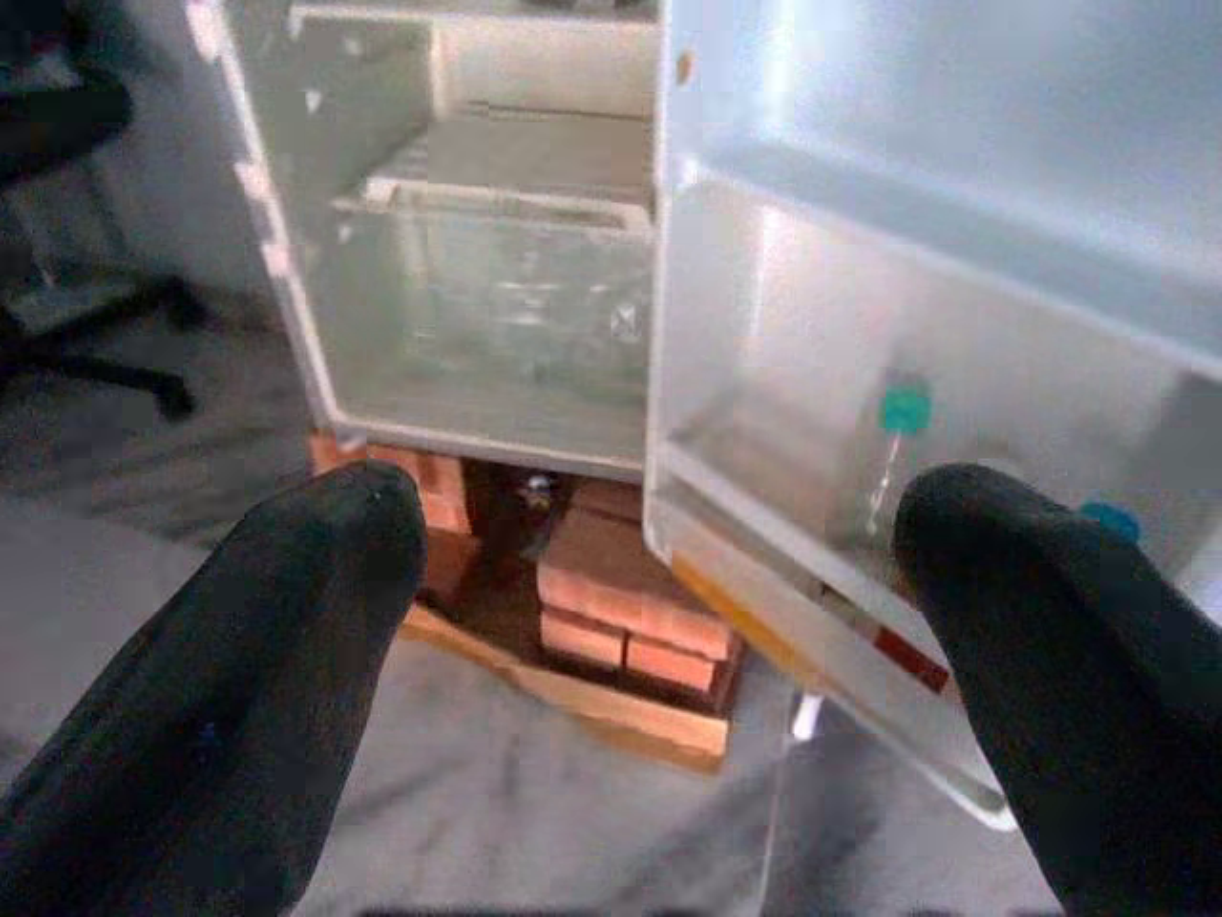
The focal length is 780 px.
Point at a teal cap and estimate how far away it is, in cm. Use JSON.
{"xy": [905, 409], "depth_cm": 46.5}
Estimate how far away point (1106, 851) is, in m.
0.067
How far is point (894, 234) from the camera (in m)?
0.383
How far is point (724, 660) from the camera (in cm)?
78.2
